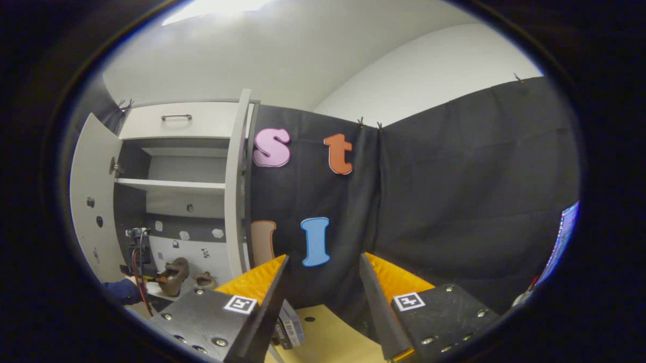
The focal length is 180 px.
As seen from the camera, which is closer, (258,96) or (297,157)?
(297,157)

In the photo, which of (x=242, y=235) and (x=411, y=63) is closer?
(x=242, y=235)

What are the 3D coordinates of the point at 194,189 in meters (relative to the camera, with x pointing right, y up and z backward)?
(-0.372, -0.024, -0.404)

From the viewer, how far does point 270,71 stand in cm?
173.9

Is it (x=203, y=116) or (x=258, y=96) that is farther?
(x=258, y=96)

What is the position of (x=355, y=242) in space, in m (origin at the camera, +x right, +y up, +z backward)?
(0.170, -0.357, -0.837)

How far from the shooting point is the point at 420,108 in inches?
41.73

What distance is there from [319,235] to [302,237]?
0.281ft

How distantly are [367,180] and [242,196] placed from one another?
2.302ft

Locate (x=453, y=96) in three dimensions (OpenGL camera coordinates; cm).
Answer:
(92.2, 69.1, -82.5)

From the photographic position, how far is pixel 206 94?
1833 millimetres

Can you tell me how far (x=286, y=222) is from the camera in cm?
73.8

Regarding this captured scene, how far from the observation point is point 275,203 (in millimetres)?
733

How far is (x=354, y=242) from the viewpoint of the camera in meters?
0.836

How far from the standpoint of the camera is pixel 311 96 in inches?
96.23

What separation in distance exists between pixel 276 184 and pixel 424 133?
0.825 metres

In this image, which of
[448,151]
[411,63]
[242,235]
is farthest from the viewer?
[411,63]

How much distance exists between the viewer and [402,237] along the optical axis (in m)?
0.766

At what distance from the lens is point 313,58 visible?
1.602 meters

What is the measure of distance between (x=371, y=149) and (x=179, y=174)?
103.5 cm

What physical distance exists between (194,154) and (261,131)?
1.137ft

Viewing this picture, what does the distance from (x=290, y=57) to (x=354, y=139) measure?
1.620 meters

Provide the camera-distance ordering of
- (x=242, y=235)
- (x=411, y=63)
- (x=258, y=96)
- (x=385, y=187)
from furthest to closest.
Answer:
(x=258, y=96), (x=411, y=63), (x=385, y=187), (x=242, y=235)
